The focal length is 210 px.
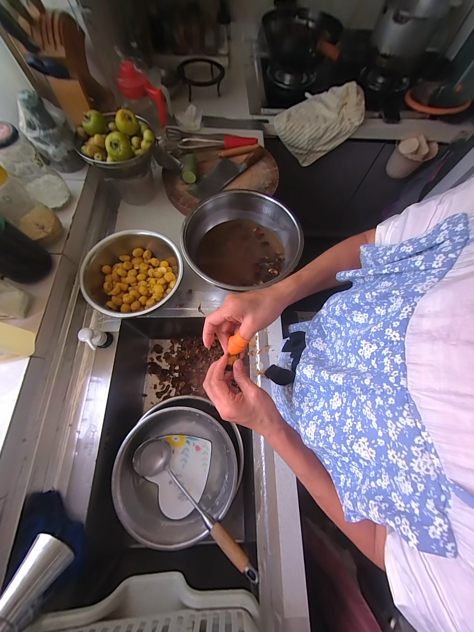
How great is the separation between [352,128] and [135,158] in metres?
0.921

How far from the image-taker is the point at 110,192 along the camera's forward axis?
2.183ft

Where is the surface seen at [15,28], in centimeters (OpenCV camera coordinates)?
(-49.9, -64.6, 47.8)

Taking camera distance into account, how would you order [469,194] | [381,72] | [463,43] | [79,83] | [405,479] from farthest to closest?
1. [463,43]
2. [381,72]
3. [79,83]
4. [469,194]
5. [405,479]

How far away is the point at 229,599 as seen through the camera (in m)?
0.378

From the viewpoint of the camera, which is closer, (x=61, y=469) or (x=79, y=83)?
(x=61, y=469)

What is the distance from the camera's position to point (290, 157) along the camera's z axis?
100.6cm

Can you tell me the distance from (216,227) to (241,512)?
827mm

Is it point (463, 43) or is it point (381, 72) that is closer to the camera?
point (381, 72)

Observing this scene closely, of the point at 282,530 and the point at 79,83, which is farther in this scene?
the point at 79,83

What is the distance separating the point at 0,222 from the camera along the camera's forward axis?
401mm

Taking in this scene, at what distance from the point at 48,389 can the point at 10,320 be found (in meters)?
0.167

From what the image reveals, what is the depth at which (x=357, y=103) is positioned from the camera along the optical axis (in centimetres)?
84.4

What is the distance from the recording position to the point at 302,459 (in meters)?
0.298

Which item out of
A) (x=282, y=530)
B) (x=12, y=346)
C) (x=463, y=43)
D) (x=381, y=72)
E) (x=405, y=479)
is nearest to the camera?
(x=405, y=479)

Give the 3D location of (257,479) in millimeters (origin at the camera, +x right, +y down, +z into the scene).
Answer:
(44, 362, 472)

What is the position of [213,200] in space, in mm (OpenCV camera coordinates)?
(-65, -316, 584)

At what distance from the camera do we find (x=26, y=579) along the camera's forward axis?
235mm

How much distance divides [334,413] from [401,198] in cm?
148.7

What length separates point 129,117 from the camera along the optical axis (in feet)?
1.813

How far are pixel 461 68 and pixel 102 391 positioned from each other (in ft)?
6.242

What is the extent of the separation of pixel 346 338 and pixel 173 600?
0.573m

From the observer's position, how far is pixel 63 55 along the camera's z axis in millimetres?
504
